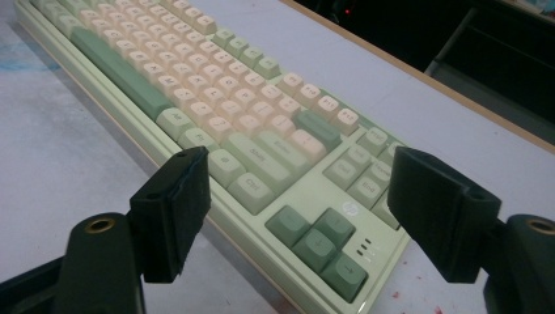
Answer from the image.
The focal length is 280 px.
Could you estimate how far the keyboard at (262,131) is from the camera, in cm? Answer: 20.1 cm
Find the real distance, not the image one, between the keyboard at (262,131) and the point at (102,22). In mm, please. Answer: 173 mm
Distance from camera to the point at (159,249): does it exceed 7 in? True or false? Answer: false
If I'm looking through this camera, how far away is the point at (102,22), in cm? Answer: 24.0 cm
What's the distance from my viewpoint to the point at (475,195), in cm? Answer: 7.1 cm
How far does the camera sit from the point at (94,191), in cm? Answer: 16.5 cm
